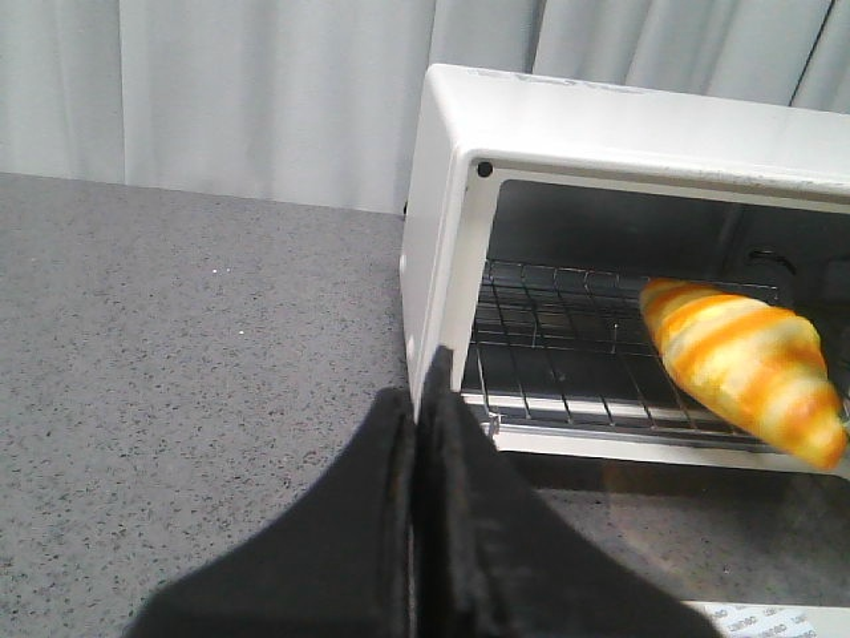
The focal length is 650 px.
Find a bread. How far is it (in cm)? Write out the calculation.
Location: (745, 355)
Opposite edges: (719, 415), (776, 307)
Size in pixels = √((776 − 719)² + (415 − 307)²) = 122 px
Physical size ≈ 7.1 cm
Distance from the camera = focal length × physical size / size in pixels = 650 × 7.1 / 122 = 37.8 cm
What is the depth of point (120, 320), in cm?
49.4
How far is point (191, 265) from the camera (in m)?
0.584
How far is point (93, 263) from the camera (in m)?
0.561
